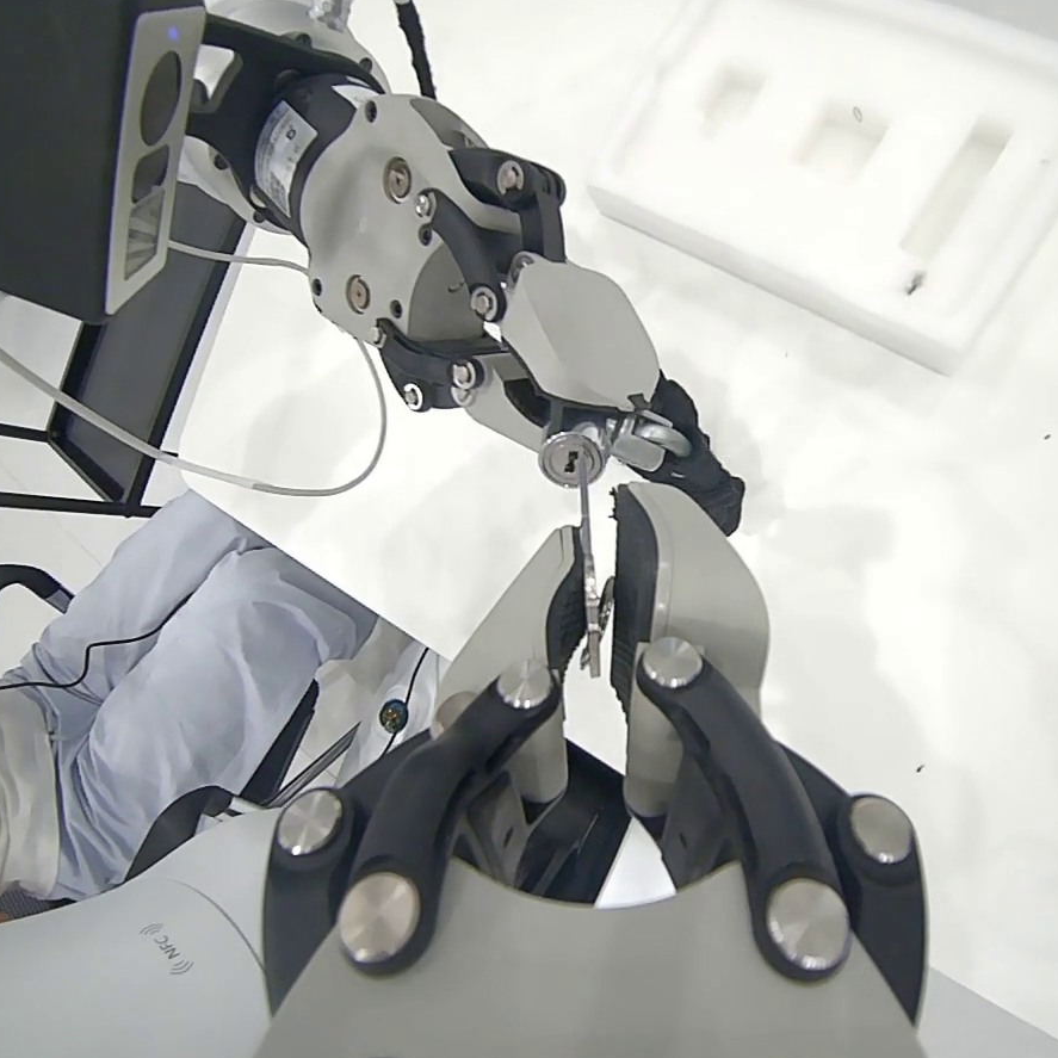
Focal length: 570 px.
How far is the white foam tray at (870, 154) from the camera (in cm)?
38.7
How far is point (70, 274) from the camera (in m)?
0.114
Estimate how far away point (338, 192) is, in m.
0.179
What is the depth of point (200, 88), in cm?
16.6
